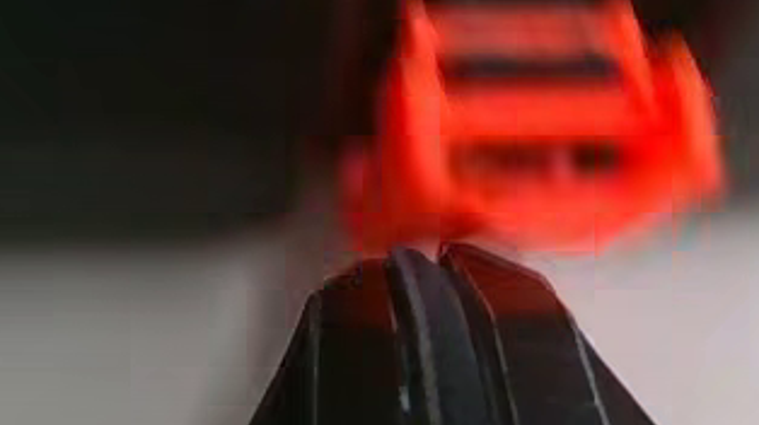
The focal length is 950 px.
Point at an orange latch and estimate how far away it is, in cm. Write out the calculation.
Position in the image: (535, 129)
Opposite edges: (375, 121), (716, 121)
Size in the image = 716 - 375 = 341 px
Real size ≈ 3.0 cm
Depth = focal length · real size / size in the image = 950 · 3.0 / 341 = 8.4 cm
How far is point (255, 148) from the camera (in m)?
0.09
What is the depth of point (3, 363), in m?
0.10
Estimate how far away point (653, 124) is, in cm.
8.3
